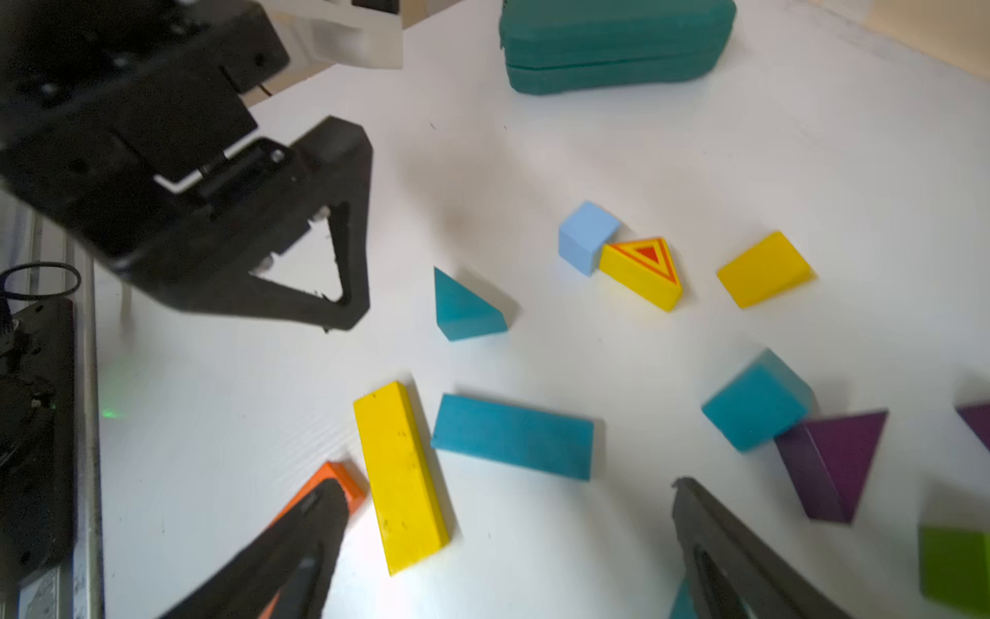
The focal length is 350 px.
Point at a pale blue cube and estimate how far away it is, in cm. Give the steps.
Location: (586, 235)
Edge pixels: (563, 223), (601, 247)
Span in the image = √((601 - 563)² + (247 - 223)²) = 45 px
Actual span ≈ 3.0 cm
Depth = focal length × actual span / span in the image = 350 × 3.0 / 45 = 23.3 cm
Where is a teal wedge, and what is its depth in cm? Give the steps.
Location: (462, 310)
Edge pixels: (445, 336), (475, 293)
Span in the image = √((475 - 445)² + (336 - 293)²) = 52 px
Actual span ≈ 3.3 cm
Depth = focal length × actual span / span in the image = 350 × 3.3 / 52 = 22.2 cm
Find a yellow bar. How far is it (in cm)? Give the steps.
Location: (399, 474)
Edge pixels: (369, 484), (428, 469)
Span in the image = √((428 - 369)² + (484 - 469)²) = 61 px
Actual span ≈ 3.4 cm
Depth = focal length × actual span / span in the image = 350 × 3.4 / 61 = 19.5 cm
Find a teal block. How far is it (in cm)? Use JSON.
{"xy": [756, 398], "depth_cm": 18.6}
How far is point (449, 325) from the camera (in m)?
0.225
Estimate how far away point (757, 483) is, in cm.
18.6
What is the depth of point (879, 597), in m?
0.162
